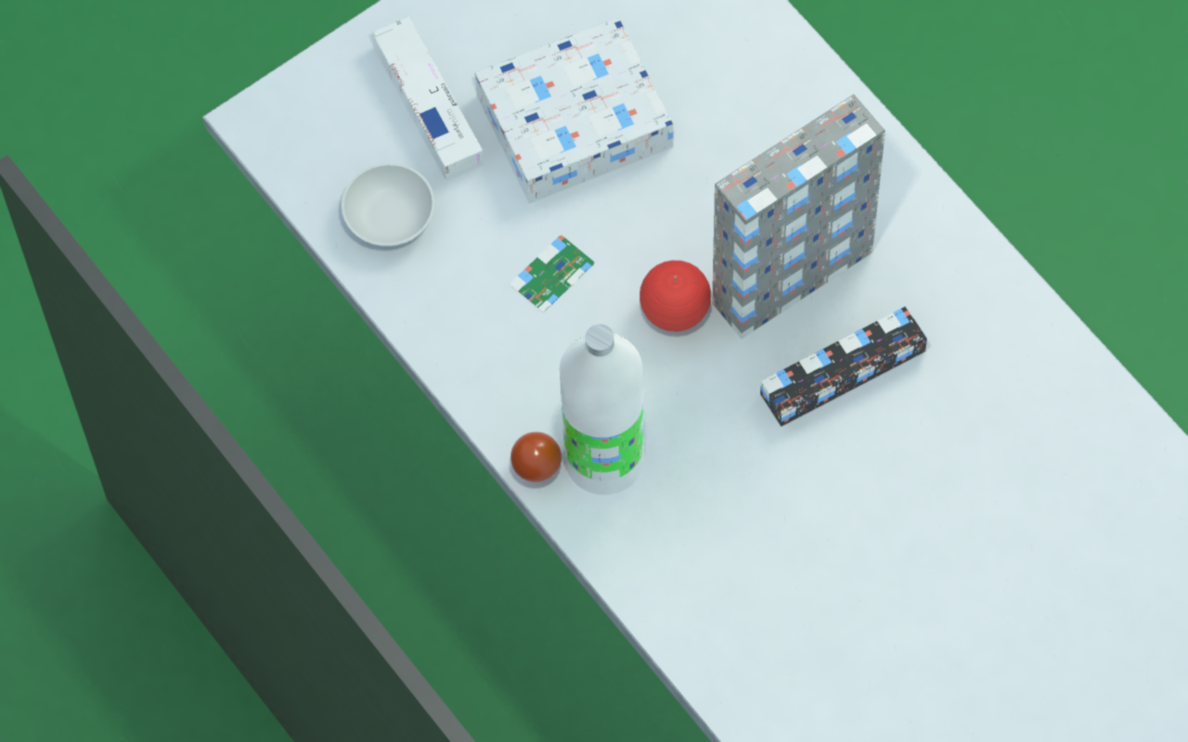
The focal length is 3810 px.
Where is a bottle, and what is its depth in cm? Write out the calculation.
Location: (602, 411)
Endpoints: (561, 410), (642, 408)
Size in pixels = √((642 - 561)² + (410 - 408)²) = 81 px
Physical size ≈ 8.6 cm
Distance = focal length · physical size / size in pixels = 3810 · 8.6 / 81 = 404.5 cm
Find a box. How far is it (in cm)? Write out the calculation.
Location: (428, 98)
Endpoints: (408, 109), (448, 87)
Size in pixels = √((448 - 408)² + (109 - 87)²) = 46 px
Physical size ≈ 5.3 cm
Distance = focal length · physical size / size in pixels = 3810 · 5.3 / 46 = 439.0 cm
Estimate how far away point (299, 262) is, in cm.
521.2
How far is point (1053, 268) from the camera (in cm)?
518.7
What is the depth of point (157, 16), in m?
5.384
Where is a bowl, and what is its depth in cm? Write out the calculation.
Location: (388, 204)
Endpoints: (342, 204), (433, 204)
Size in pixels = 433 - 342 = 91 px
Physical size ≈ 10.5 cm
Distance = focal length · physical size / size in pixels = 3810 · 10.5 / 91 = 439.6 cm
